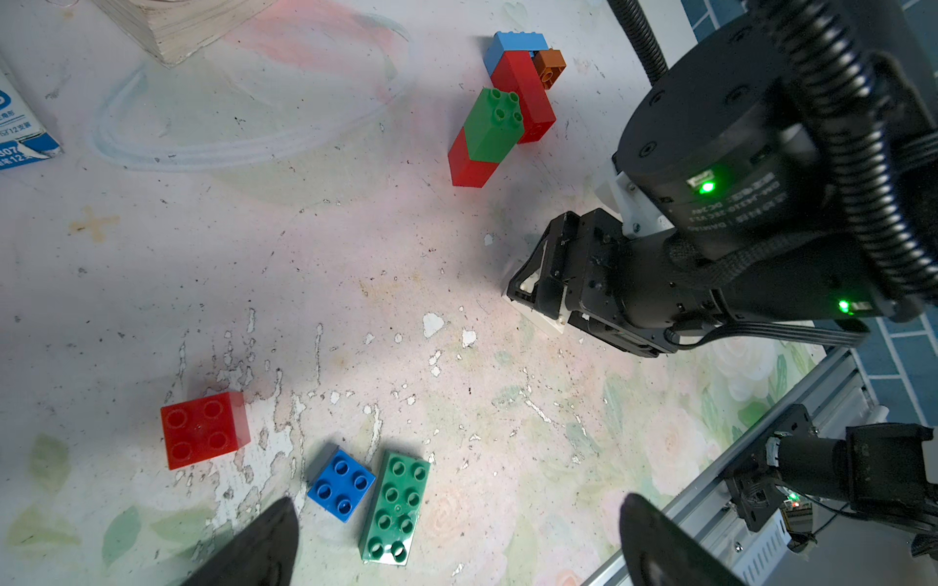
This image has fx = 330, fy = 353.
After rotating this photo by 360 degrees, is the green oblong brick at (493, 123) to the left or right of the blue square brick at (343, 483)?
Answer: Right.
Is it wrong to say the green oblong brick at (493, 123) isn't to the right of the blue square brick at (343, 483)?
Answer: Yes.
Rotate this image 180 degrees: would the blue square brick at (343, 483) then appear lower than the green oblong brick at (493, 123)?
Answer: No.
